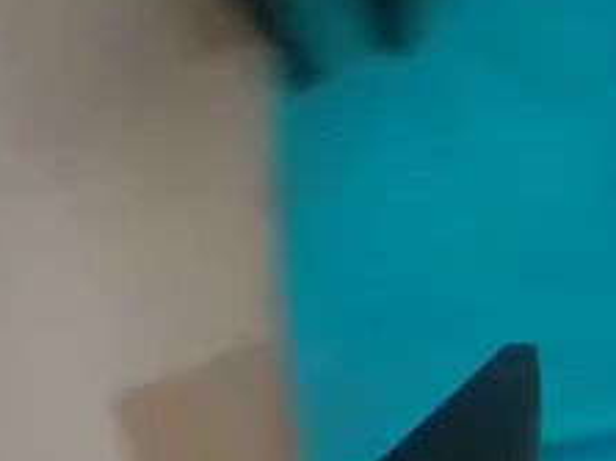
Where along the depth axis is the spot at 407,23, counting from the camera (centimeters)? 23.9
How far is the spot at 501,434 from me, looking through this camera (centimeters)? 7.7
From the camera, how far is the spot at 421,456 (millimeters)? 74
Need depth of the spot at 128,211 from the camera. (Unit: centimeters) 23.3
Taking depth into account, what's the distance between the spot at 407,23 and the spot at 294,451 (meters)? 0.113
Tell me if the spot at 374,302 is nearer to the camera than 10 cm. No
